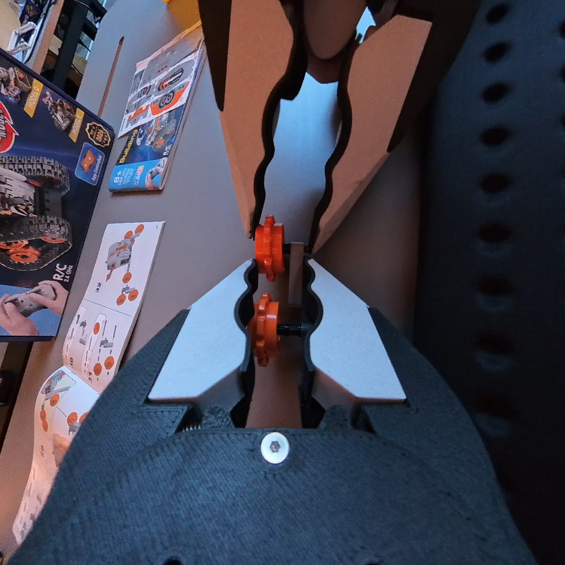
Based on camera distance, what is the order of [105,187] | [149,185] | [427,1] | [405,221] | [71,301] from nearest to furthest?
[427,1] → [405,221] → [149,185] → [71,301] → [105,187]

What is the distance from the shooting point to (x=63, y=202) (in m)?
0.314

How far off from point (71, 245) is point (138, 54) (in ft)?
1.093

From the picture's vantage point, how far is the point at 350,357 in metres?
0.074

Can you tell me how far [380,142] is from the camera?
103 mm

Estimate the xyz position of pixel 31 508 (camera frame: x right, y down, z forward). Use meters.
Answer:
(-0.269, 0.243, 0.254)

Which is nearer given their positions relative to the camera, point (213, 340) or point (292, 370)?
point (213, 340)

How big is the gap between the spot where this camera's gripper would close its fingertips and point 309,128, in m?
0.106

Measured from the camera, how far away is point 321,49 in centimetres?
11.2

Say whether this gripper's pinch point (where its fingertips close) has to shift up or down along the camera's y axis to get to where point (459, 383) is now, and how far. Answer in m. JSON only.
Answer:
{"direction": "down", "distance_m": 0.053}

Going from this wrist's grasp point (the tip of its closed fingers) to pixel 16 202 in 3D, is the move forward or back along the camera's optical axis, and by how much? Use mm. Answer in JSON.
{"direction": "forward", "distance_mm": 125}

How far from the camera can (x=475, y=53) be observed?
0.362 feet

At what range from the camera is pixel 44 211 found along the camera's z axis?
0.300 metres

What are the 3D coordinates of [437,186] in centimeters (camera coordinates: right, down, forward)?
(7.2, -4.5, 11.1)

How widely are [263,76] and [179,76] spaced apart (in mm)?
285

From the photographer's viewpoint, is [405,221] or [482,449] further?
[405,221]

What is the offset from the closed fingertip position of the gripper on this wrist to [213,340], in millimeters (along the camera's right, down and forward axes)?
(-23, 34, -72)

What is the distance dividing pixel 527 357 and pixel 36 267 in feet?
1.474

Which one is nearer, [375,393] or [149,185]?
[375,393]

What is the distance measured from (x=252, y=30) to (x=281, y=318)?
0.136m

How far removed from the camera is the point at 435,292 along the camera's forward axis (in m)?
0.103

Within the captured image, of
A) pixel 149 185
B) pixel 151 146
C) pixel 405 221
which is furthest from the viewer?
pixel 151 146

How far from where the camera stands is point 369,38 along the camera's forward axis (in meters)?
0.087

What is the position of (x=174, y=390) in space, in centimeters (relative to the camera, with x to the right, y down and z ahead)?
(-3.0, 3.0, 6.5)

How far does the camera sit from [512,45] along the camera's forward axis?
0.339ft

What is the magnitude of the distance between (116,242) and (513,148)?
350mm
